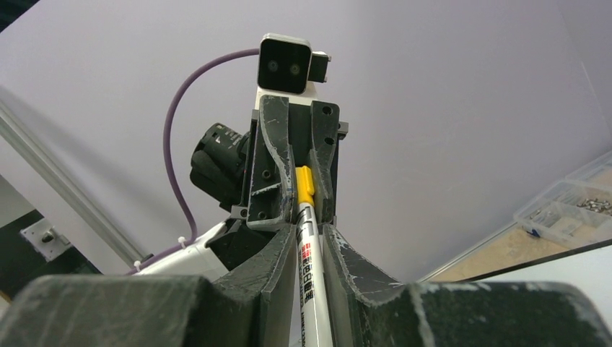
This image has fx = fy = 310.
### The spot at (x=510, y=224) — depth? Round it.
It's roughly 69 centimetres from the lens.

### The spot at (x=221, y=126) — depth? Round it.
It's roughly 32 centimetres from the lens.

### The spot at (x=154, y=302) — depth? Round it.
It's roughly 3 centimetres from the lens.

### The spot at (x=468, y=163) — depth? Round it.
It's roughly 69 centimetres from the lens.

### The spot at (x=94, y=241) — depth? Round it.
It's roughly 81 centimetres from the lens.

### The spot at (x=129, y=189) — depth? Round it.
It's roughly 68 centimetres from the lens.

